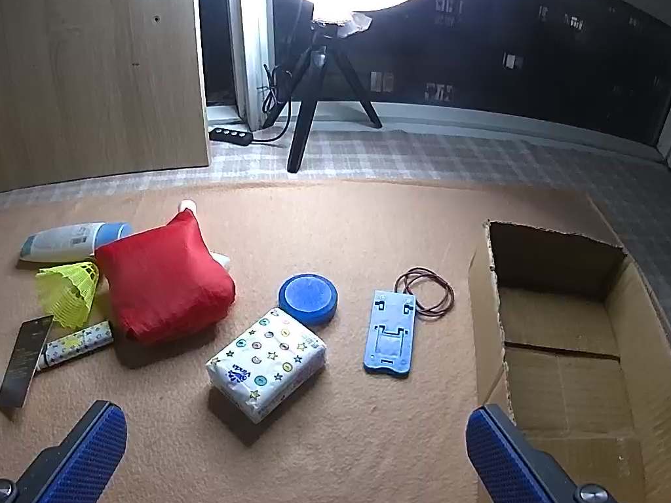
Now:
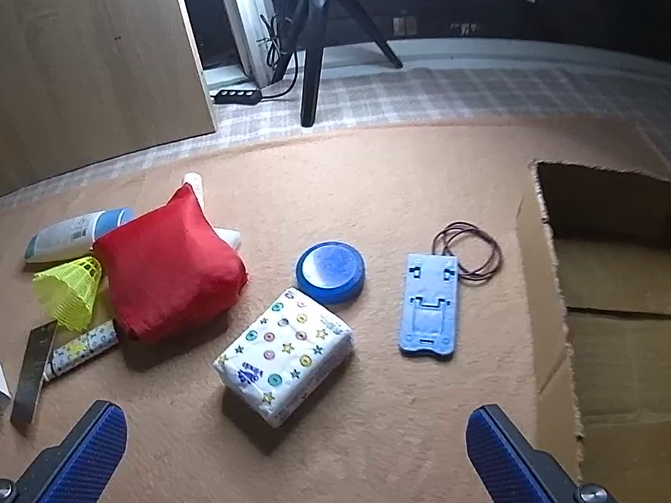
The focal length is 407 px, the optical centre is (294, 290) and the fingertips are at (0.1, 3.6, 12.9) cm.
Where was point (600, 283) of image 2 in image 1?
[538, 325]
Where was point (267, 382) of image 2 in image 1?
[254, 382]
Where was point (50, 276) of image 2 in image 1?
[56, 273]
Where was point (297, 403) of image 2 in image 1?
[277, 403]
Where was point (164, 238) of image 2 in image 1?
[166, 254]
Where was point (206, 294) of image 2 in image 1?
[203, 305]
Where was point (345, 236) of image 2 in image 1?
[321, 271]
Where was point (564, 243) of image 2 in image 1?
[508, 291]
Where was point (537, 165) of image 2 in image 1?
[490, 224]
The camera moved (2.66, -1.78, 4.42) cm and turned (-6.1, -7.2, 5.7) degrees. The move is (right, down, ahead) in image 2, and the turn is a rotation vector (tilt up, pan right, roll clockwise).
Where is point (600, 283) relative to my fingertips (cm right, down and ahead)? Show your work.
Same point in image 1: (538, 325)
Lens distortion: too large to triangulate
Depth by eye ≈ 23.1 cm
Right of the camera ≈ 22.0 cm
Down from the camera ≈ -0.5 cm
Offset = (right, down, depth) - fingertips = (22.0, -0.5, 23.1) - (0.1, 3.6, 12.9) = (21.9, -4.1, 10.2) cm
Would the fingertips close on that exact spot? no
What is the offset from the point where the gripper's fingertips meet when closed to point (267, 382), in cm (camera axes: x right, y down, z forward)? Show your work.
Same point in image 1: (254, 382)
Lens distortion: small
With the camera's turn undone = (254, 382) rotated by (6.1, 7.2, -5.7) degrees = (313, 338)
Disparity in x = 313 - 267 = 46 px
Pixels from centre = 313 - 294 = 19 px
Depth = (focal length * move right - pixels from centre * move ahead) / disparity = (407 * 2.66 - 19 * 4.42) / 46 = (1082.62 - 83.98) / 46 = 998.64 / 46 = 21.7 cm
Right of the camera = (x - centre x) * depth / focal length = (267 - 294) * 21.7 / 407 = -1.4 cm
Down from the camera = (y - centre y) * depth / focal length = (382 - 290) * 21.7 / 407 = 4.9 cm
Offset = (right, down, depth) - fingertips = (-1.4, 4.9, 21.7) - (0.1, 3.6, 12.9) = (-1.5, 1.3, 8.8) cm
Would the fingertips close on that exact spot? no
